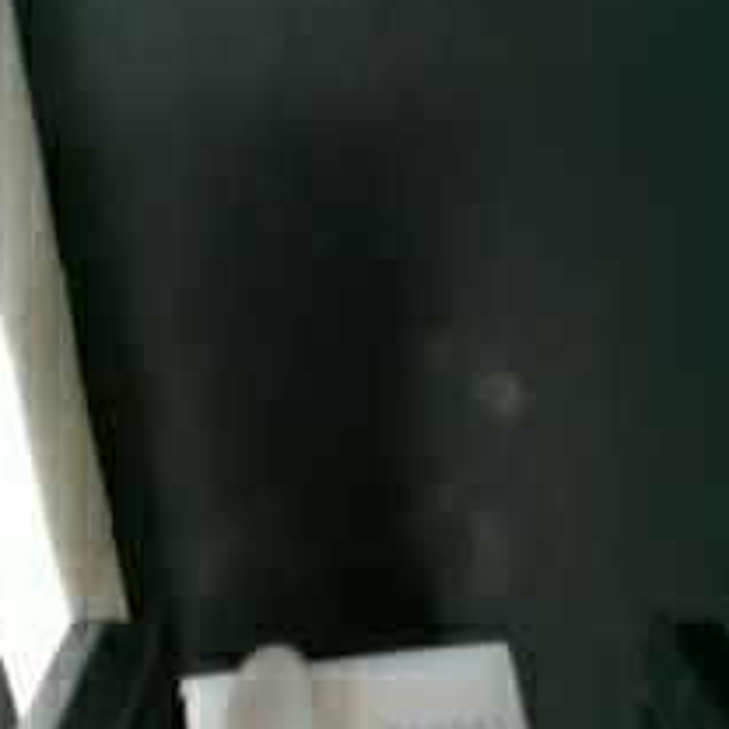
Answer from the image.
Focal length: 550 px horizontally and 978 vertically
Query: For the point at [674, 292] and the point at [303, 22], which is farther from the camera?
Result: the point at [674, 292]
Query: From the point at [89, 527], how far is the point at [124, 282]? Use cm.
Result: 4.3 centimetres
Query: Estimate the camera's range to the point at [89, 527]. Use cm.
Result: 16.6 centimetres
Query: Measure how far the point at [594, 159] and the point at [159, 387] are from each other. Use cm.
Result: 13.4 centimetres
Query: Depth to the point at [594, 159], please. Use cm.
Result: 15.9 centimetres
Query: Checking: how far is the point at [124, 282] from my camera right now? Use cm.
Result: 15.9 centimetres
